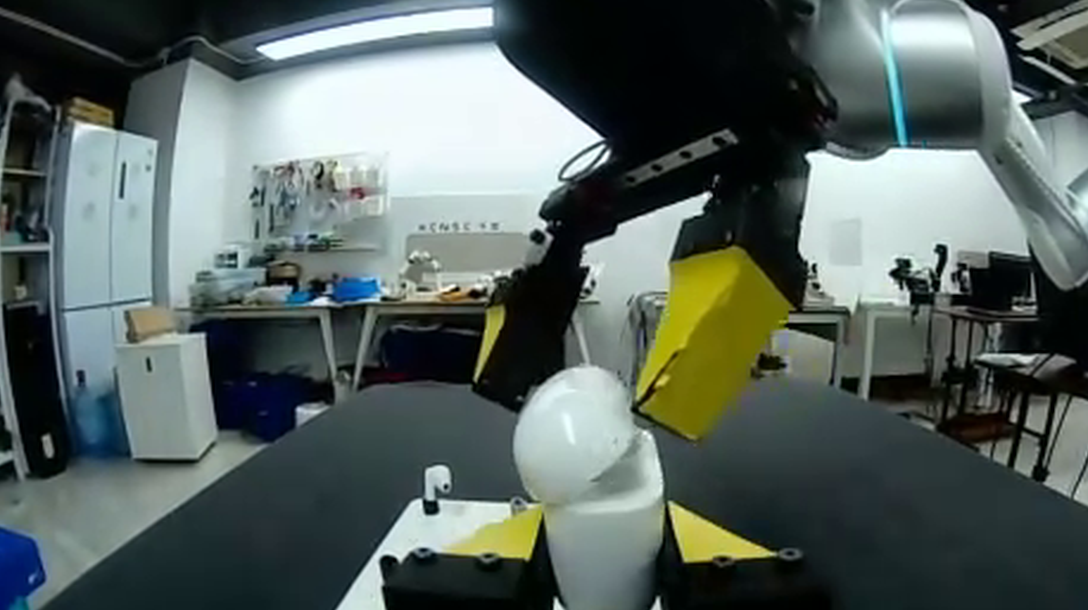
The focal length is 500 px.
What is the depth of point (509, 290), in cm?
19.2
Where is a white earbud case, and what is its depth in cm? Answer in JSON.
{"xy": [597, 518], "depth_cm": 9.5}
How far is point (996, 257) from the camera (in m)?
3.026
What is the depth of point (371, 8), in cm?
253.4
